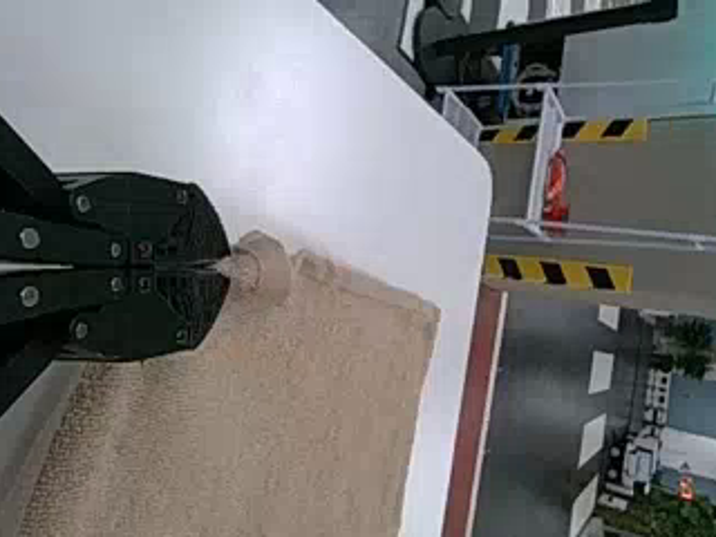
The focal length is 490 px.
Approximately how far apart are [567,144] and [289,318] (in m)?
2.067

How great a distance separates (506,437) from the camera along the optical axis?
129.81 inches

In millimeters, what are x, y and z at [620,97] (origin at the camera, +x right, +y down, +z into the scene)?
(1115, -727, 1968)

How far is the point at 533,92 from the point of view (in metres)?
2.221

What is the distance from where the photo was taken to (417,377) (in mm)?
416

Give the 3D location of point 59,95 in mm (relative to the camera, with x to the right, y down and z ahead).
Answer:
(-114, -66, 192)

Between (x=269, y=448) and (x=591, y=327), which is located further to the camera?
(x=591, y=327)

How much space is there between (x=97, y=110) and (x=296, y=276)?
13.6 centimetres

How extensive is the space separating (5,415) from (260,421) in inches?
5.07

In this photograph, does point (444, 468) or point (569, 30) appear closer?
point (444, 468)

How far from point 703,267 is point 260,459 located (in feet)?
6.276

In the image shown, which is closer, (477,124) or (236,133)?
(236,133)

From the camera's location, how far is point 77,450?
0.671 feet

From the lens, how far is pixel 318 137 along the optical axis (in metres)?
0.310

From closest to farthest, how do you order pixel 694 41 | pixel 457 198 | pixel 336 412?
pixel 336 412, pixel 457 198, pixel 694 41

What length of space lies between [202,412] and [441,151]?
0.995 feet

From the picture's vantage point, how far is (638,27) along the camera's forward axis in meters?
1.998

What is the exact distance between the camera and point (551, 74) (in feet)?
7.087

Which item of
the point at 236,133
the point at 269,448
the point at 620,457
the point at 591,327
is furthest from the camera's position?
the point at 620,457

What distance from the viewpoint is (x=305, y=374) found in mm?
315

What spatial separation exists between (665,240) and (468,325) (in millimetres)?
1623

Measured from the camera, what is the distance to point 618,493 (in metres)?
7.815

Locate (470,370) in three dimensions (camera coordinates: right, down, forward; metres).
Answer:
(0.634, 0.570, 2.679)
